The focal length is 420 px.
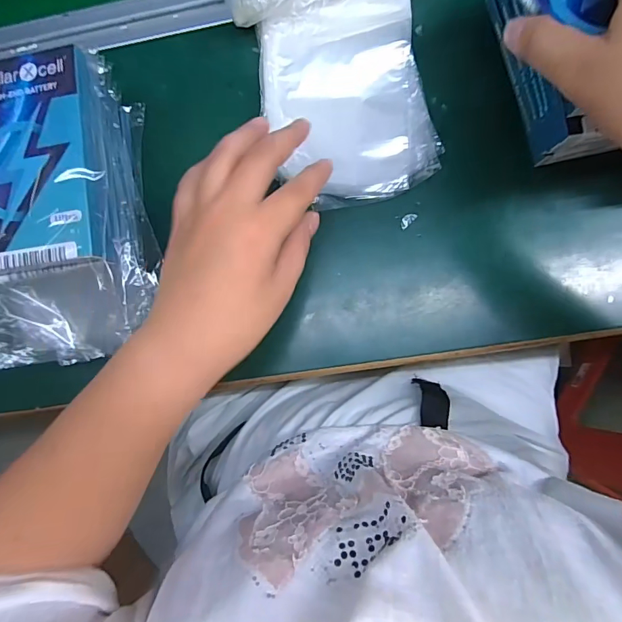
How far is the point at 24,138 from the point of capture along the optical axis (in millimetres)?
240

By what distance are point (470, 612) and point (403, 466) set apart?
0.12m

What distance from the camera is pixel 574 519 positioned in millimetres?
220

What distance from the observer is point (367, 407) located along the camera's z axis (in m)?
0.37

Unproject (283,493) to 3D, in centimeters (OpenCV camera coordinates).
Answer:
(-1.9, 12.3, 28.1)

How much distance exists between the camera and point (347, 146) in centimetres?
32.0

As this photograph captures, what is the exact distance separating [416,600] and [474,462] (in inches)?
5.34

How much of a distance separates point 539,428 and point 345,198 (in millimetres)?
363

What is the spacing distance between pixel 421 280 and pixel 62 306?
0.861 ft

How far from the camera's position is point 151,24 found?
34.9cm

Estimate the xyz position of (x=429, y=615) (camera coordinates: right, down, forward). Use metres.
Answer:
(0.048, 0.125, 0.177)

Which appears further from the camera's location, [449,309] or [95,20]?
[95,20]

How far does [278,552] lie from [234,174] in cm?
19.5

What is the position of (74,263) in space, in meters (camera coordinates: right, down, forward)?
(-0.148, -0.030, 0.249)

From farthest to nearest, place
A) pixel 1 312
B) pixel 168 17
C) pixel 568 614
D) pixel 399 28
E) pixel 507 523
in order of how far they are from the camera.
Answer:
1. pixel 168 17
2. pixel 399 28
3. pixel 1 312
4. pixel 507 523
5. pixel 568 614

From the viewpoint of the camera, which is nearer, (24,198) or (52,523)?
(52,523)

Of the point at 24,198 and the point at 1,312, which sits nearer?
the point at 24,198

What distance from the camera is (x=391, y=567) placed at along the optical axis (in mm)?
192

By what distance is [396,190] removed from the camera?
1.024 ft

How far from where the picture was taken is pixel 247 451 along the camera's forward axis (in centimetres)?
36.8

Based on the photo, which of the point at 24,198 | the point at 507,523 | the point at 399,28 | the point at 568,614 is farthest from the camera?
the point at 399,28

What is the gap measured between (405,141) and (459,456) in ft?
0.76

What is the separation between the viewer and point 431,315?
31.4 centimetres
